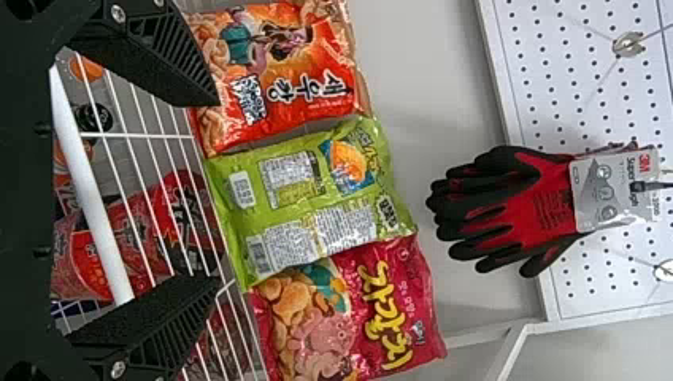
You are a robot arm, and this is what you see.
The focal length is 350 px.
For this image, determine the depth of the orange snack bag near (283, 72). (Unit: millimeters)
381 millimeters
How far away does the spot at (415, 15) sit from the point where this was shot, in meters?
0.43 meters
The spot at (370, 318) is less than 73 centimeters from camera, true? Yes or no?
Yes
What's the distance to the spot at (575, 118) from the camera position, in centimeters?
40 centimeters
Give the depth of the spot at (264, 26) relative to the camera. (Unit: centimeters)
38 centimeters
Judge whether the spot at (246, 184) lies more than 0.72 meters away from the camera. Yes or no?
No
